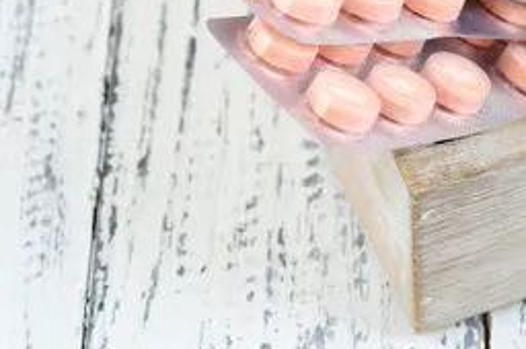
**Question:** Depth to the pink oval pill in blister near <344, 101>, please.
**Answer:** Close to 22.9 inches.

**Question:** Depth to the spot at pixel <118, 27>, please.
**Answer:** Close to 27.4 inches.

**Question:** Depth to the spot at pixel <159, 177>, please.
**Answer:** Close to 26.4 inches.

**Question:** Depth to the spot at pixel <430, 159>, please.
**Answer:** Close to 23.2 inches.

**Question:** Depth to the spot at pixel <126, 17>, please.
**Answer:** Close to 27.5 inches.

